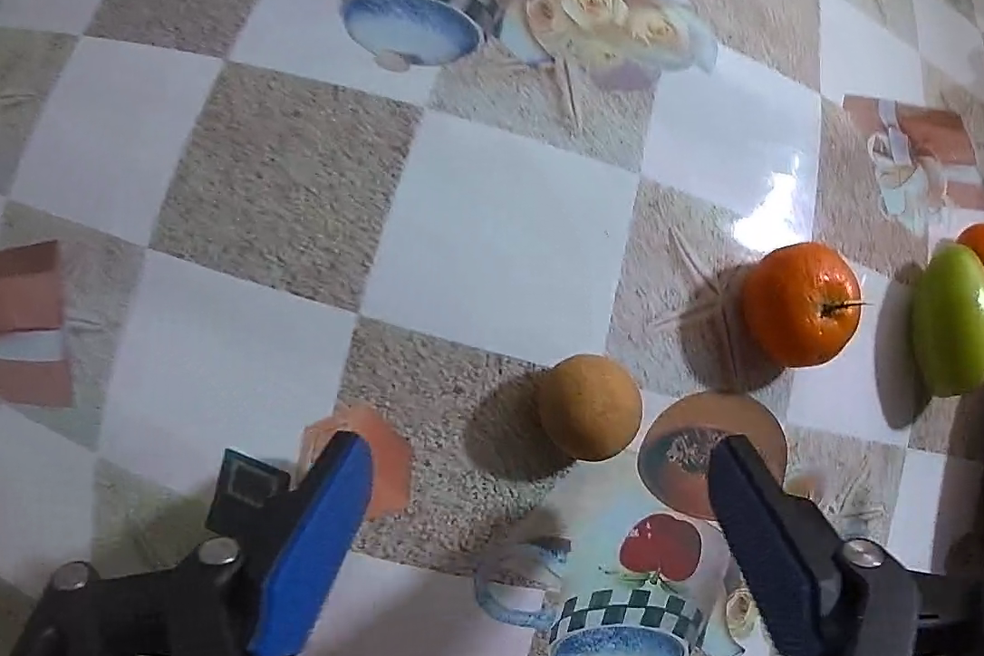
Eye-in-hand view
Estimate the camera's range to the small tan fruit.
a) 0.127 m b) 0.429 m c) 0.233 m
a
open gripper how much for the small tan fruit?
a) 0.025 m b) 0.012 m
a
